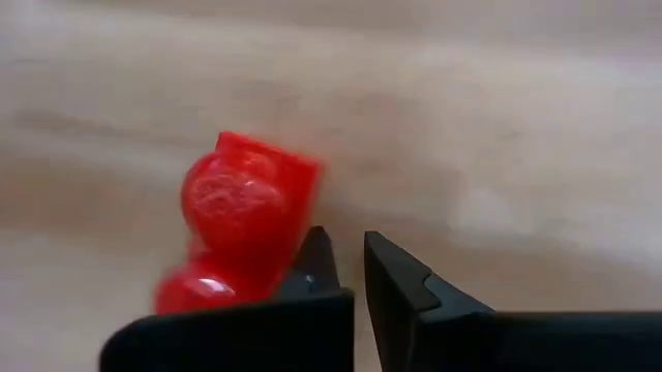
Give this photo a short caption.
Red toy brick beside black gripper fingers
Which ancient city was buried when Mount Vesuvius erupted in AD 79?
The Roman city of Pompeii was buried by the eruption.
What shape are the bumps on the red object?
The bumps are rounded, like short cylinders.
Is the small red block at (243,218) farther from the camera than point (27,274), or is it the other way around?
point (27,274)
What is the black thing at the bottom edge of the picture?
The gripper's fingers
